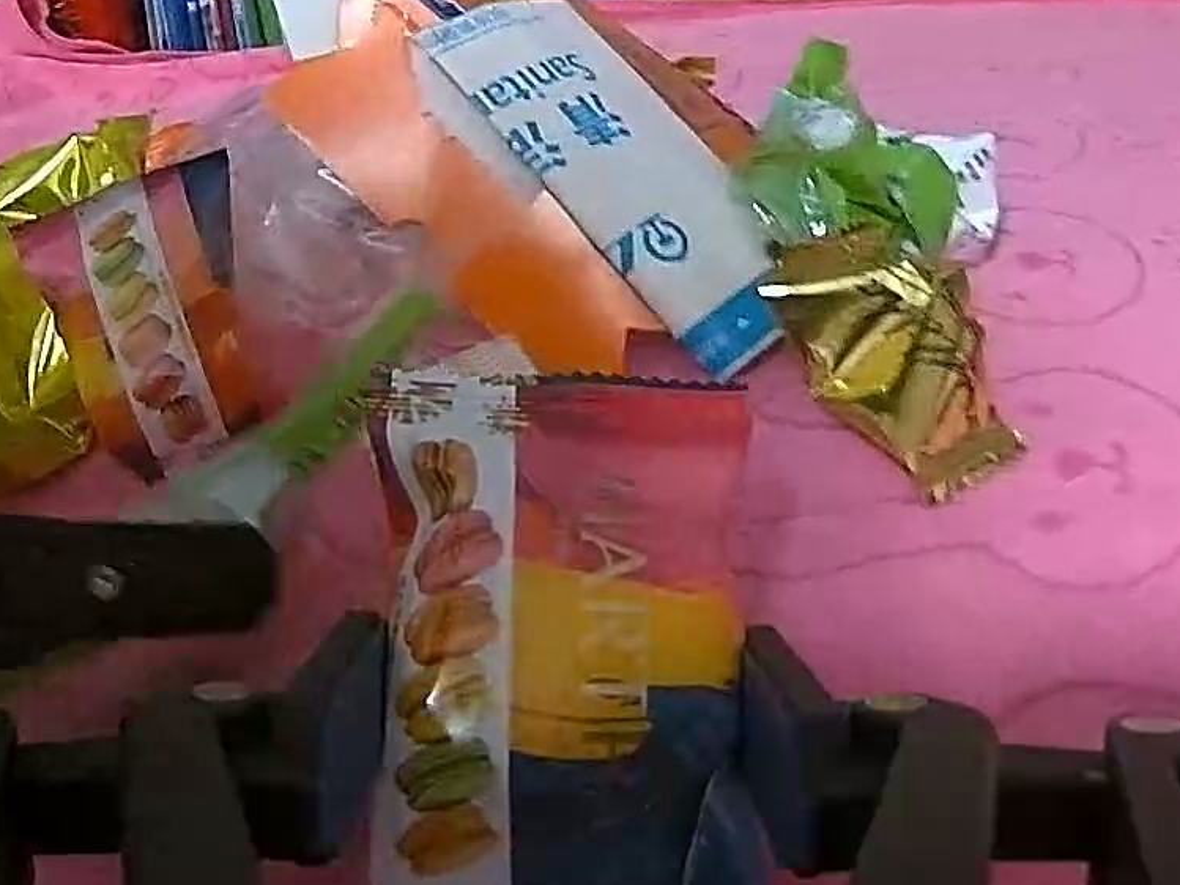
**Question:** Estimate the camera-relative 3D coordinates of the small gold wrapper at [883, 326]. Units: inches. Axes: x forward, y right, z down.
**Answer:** 9.4, 2.7, -0.3

